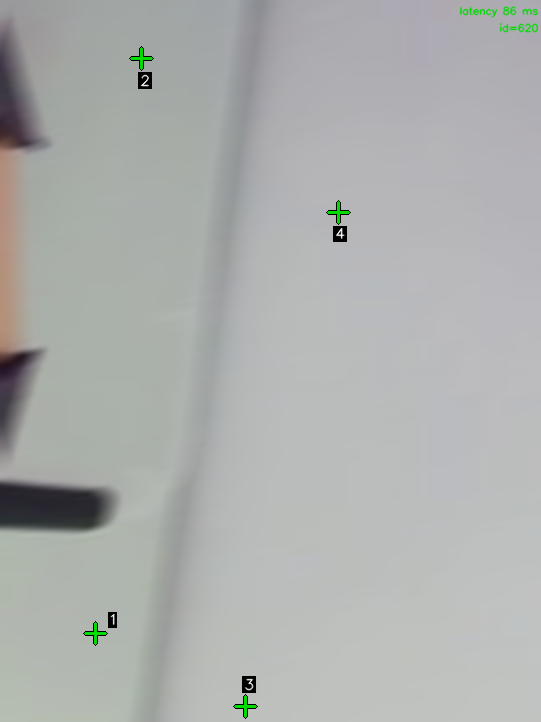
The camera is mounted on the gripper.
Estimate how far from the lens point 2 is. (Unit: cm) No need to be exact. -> 30
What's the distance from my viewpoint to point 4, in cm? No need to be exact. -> 52
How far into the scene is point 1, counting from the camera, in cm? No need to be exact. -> 47
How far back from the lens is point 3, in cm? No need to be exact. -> 48
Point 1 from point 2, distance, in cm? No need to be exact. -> 36
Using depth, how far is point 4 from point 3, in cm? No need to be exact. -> 35
